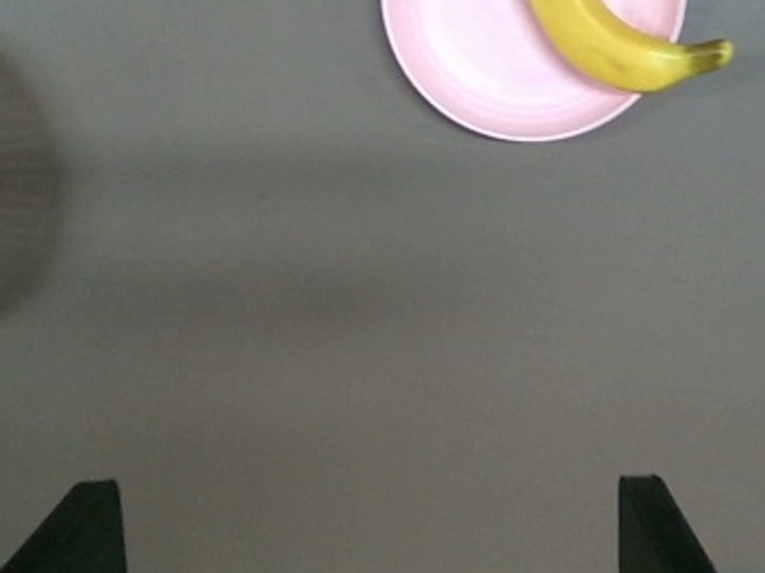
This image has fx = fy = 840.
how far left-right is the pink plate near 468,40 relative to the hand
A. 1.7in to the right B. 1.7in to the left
A

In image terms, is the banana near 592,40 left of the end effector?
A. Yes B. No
B

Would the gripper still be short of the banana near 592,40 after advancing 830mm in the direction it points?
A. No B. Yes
A

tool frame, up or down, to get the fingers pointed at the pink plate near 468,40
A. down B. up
B

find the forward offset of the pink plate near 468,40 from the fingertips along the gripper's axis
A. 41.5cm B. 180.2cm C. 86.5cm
A

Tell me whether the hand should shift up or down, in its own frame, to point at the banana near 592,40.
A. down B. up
B

